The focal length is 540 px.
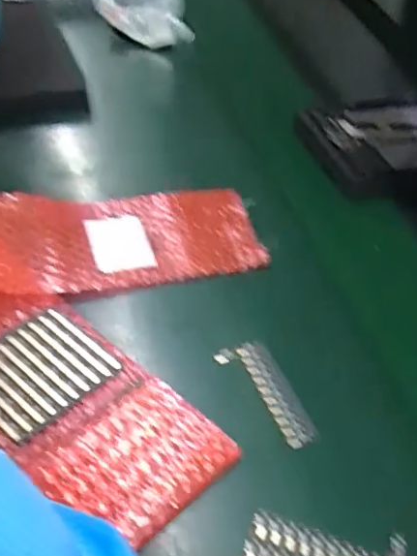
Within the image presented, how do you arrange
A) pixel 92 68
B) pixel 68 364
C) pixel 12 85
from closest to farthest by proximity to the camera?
pixel 68 364, pixel 12 85, pixel 92 68

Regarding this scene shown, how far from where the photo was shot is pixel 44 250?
0.479m

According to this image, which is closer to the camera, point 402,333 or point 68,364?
point 68,364

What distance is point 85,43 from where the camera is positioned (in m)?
0.831

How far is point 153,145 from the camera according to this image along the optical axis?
936mm

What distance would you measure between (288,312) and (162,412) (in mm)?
248

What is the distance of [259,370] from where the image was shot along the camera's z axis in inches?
16.51

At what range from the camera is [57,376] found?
40.4cm

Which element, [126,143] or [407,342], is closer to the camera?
[407,342]

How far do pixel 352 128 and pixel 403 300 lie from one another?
22.3 centimetres

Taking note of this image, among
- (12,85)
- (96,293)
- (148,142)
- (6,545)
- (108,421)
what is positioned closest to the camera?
(6,545)

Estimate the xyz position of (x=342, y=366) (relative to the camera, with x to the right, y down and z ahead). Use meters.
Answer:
(0.152, 0.104, 0.599)

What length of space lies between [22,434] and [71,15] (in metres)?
0.676

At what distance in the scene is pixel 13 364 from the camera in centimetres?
40.9

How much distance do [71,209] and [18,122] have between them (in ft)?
0.602

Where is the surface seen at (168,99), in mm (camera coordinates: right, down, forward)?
(-57, -251, 880)

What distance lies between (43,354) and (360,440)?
1.231ft

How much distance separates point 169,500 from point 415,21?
1.288 metres

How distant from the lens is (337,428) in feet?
1.971

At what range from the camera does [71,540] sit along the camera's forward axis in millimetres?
252

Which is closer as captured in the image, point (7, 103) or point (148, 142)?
point (7, 103)

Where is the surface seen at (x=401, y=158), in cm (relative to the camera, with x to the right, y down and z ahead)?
(22.4, -13.0, 65.9)

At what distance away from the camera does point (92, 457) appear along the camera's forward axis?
1.149ft
